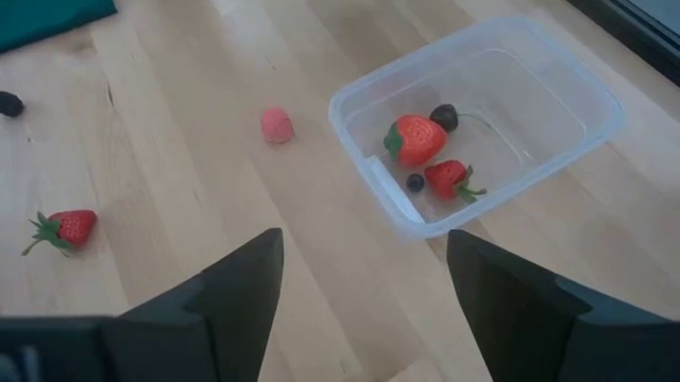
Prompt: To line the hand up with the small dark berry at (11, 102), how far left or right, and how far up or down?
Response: left: 13.9 in, up: 0.7 in

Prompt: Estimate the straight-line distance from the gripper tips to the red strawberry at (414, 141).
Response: roughly 7.5 in

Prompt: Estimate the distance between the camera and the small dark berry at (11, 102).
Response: roughly 14.0 in

